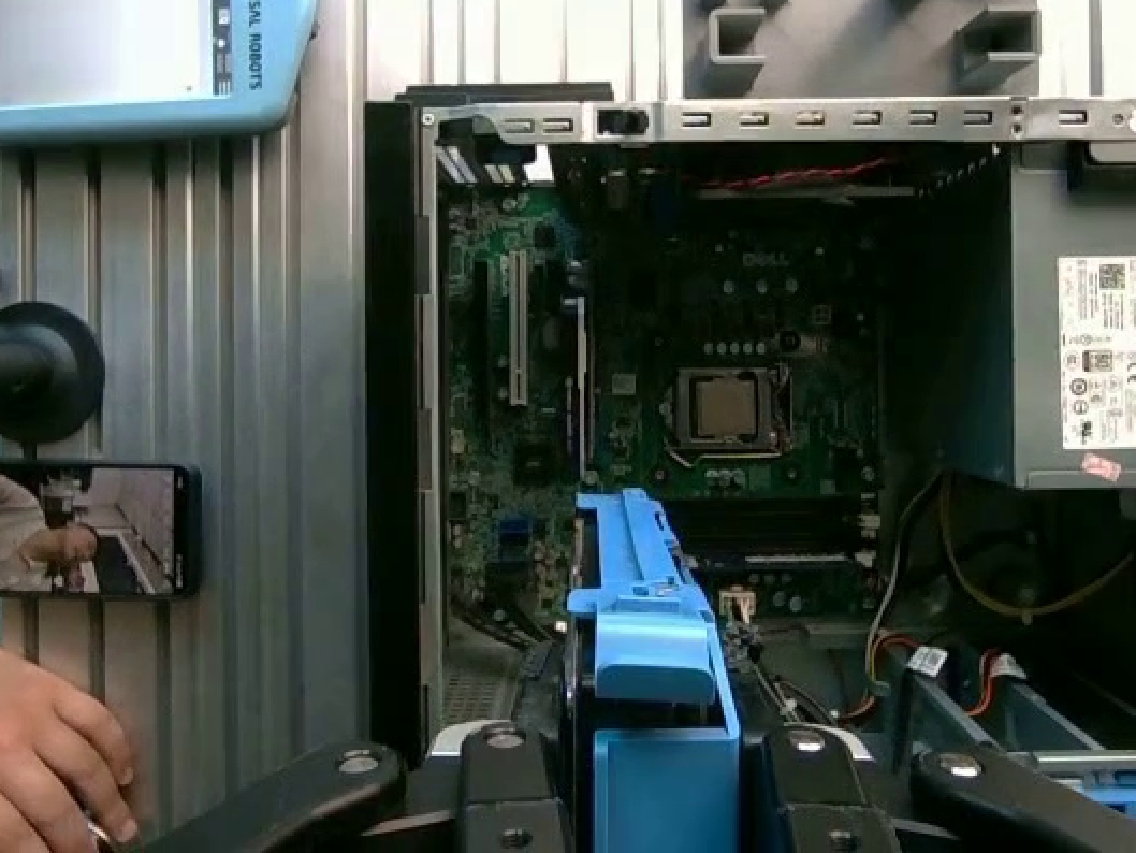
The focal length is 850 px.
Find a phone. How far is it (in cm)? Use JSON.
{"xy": [67, 529], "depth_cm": 48.6}
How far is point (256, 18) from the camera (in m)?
0.462
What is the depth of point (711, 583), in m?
0.468
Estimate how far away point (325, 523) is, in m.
0.497
